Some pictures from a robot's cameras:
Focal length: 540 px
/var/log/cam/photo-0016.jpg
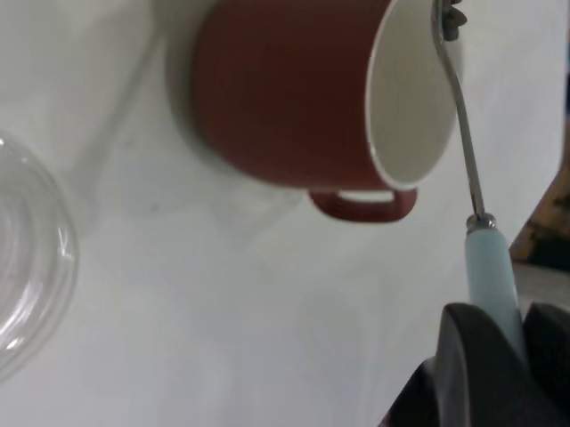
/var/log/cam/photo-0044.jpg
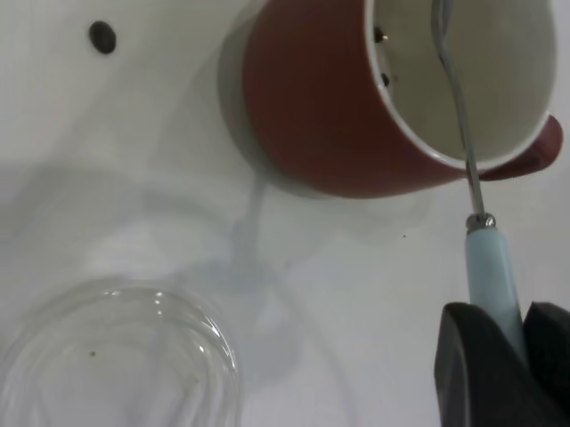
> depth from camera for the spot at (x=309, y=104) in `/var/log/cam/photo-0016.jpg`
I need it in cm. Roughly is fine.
19
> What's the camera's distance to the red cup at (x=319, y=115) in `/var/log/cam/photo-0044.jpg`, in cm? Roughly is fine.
18
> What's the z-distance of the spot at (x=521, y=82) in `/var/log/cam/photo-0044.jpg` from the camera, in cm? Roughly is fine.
19
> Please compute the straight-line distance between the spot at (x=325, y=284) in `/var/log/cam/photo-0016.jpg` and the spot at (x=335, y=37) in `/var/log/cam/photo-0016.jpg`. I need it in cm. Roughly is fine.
20
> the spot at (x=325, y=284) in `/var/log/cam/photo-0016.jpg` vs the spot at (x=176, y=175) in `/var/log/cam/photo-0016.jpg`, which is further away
spot at (x=325, y=284) in `/var/log/cam/photo-0016.jpg`
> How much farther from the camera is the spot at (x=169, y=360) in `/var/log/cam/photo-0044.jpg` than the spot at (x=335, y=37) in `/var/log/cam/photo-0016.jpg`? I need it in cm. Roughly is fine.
3
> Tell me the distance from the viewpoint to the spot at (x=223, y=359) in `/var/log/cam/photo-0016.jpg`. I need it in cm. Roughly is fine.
29
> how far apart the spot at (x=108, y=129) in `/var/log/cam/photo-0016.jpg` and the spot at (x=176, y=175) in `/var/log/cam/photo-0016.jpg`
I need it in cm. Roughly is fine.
4
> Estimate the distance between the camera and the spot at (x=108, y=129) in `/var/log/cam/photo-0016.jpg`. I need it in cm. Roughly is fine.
21
